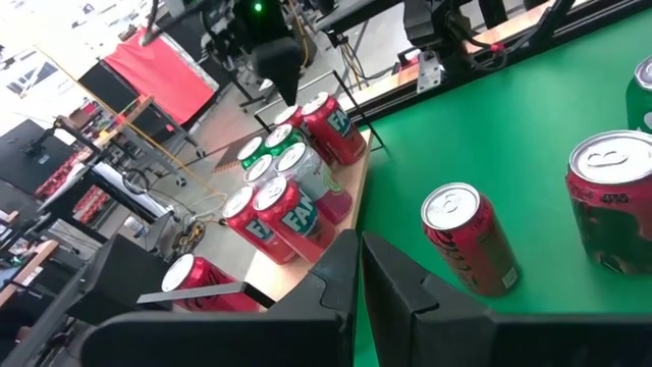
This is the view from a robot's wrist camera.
[request] What's the camera's distance to the red can at (329,123), in mm?
[reply] The depth of the red can at (329,123) is 543mm.
[request] Could you tell me whether the red can at (329,123) would fit into a gap 100mm wide? Return a boolean.
[reply] True
[request] Estimate depth: the green Sprite can at (286,136). In mm, please.
[reply] The green Sprite can at (286,136) appears at a camera distance of 517mm.
[request] Please estimate the real-world length of the red can at (329,123), taking its longest visible dimension. In mm, please.
[reply] The longest measurement of the red can at (329,123) is around 128mm.
